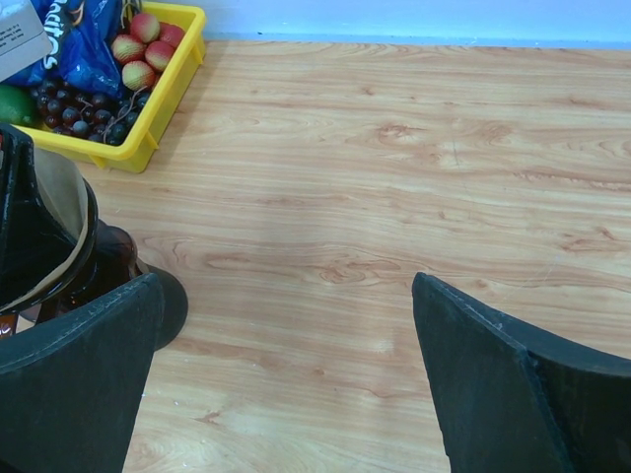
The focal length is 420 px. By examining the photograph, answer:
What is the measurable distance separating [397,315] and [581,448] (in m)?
0.363

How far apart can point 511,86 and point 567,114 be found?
0.073 metres

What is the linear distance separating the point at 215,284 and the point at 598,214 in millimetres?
410

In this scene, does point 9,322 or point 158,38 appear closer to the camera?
point 9,322

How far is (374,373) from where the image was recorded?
0.401 meters

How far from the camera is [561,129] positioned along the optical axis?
0.507 meters

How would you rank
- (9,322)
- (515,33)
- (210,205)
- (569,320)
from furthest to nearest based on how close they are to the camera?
(515,33) → (210,205) → (569,320) → (9,322)

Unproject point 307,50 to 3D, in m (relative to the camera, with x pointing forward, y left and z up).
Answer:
(0.590, 0.013, 0.260)

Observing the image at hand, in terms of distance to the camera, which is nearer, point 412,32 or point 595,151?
point 595,151

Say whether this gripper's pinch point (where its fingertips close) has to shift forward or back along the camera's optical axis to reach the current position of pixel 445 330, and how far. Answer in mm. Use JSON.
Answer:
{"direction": "back", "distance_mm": 28}

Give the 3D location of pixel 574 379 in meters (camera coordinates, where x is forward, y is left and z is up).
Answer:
(0.067, -0.039, -0.022)

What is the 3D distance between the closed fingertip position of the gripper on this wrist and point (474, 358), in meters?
0.072

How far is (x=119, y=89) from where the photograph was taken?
1.685ft

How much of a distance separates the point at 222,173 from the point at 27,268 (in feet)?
0.987

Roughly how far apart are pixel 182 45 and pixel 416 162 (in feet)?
1.065

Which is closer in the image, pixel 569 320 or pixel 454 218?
pixel 569 320

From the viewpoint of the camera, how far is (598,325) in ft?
1.347

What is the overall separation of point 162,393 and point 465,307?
373mm

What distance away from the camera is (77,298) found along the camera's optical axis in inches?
10.61

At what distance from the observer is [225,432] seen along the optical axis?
38.6cm

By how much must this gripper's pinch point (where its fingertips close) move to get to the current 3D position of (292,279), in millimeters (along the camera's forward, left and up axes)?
(298, 9, -28)

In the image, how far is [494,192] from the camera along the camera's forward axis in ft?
1.563

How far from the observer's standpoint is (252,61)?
0.588 metres

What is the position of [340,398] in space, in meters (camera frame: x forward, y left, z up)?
(0.394, -0.023, -0.150)

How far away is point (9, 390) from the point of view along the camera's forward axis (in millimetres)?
67

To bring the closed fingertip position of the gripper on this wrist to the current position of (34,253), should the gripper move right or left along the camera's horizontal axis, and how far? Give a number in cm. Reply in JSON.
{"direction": "left", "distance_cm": 14.4}

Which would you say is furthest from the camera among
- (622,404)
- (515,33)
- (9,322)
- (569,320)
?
(515,33)
